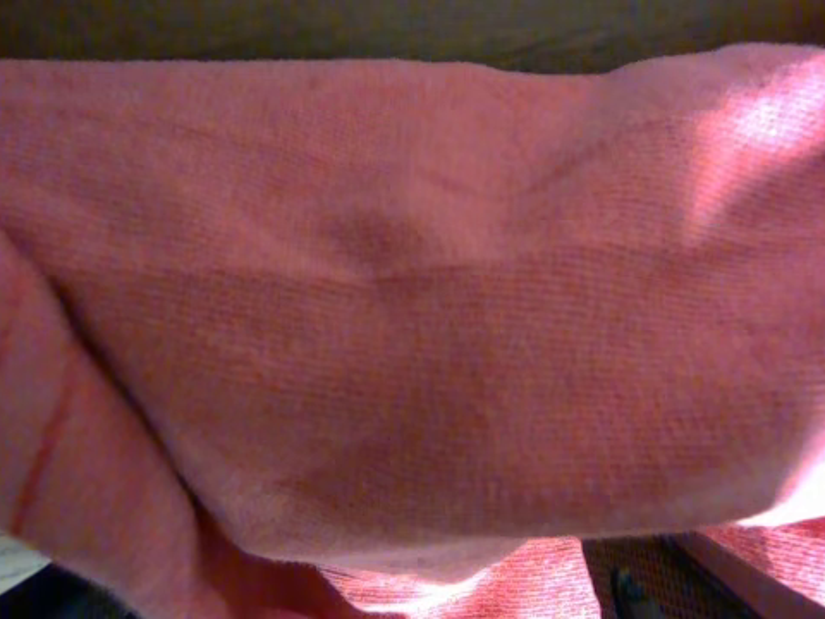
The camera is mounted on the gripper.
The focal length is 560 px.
the red cloth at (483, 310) left or right of hand: right
wrist frame vert delta from the gripper's centerline to the red cloth: 43 mm up
